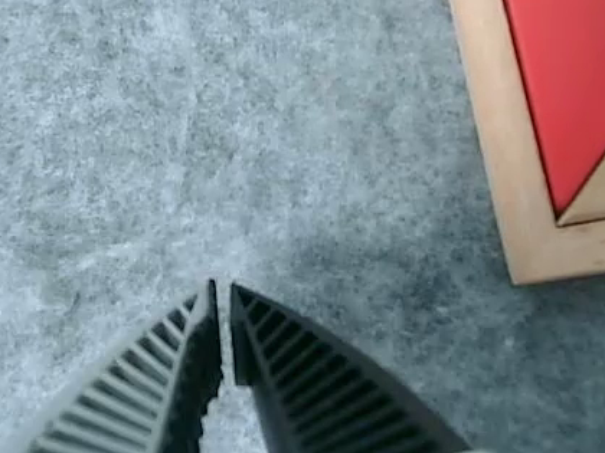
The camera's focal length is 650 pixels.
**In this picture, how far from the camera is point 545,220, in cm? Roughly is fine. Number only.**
13

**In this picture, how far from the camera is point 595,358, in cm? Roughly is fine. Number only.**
13

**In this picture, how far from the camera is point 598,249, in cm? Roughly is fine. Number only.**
12

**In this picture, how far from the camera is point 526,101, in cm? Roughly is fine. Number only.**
13

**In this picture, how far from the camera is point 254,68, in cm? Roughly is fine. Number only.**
15

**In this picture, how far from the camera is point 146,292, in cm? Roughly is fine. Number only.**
15

